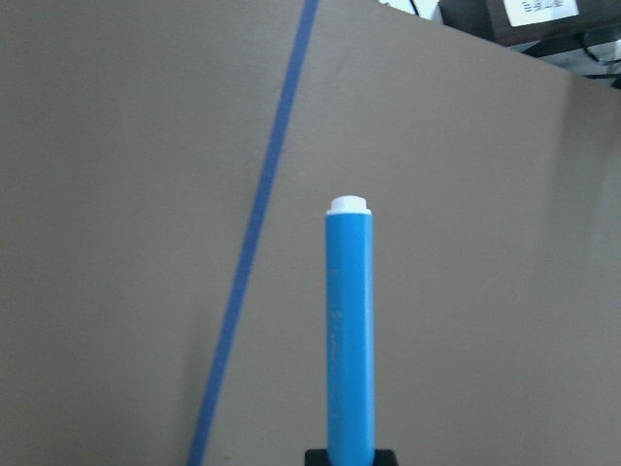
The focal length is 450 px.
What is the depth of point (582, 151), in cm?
39.1
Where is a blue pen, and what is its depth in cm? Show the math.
Position in the image: (347, 218)
Edges: (327, 331), (373, 330)
Span in the image = sqrt((373 - 327)^2 + (331 - 330)^2) = 46 px
Actual span ≈ 1.3 cm
Depth = focal length * actual span / span in the image = 450 * 1.3 / 46 = 12.7 cm
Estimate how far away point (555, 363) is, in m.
0.381
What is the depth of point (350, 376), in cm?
12.8
